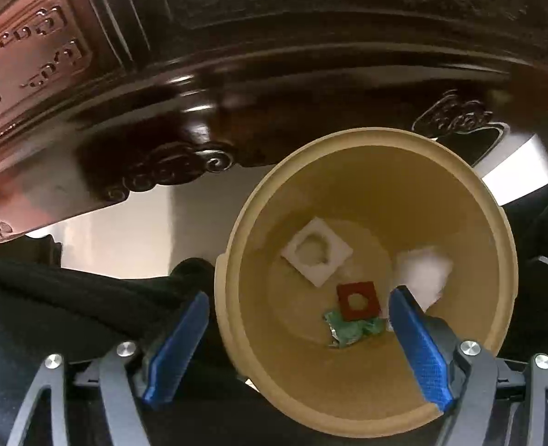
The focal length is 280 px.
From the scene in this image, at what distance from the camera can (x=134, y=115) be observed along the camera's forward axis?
190 mm

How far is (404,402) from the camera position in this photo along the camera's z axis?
20.9 centimetres

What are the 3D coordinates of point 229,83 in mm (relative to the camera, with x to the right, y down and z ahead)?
(-35, -103, 190)

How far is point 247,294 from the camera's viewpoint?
245 mm

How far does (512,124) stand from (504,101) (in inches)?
2.61

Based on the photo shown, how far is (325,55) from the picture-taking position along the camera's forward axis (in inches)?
7.21

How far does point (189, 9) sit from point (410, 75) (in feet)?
0.624

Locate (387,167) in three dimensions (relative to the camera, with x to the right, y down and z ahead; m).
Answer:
(0.122, -0.060, 0.285)

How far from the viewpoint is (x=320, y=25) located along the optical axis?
6.33 inches

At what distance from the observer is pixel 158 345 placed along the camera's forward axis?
79mm

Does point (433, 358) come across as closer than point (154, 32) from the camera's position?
Yes

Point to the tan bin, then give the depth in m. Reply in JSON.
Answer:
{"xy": [500, 242], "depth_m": 0.223}

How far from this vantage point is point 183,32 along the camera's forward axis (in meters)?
0.146

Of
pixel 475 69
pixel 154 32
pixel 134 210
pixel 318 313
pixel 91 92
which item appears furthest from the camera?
pixel 134 210

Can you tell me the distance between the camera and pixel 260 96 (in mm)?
206

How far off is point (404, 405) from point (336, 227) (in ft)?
0.977

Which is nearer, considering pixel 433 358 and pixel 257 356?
pixel 433 358

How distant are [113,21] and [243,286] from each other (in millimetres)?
220
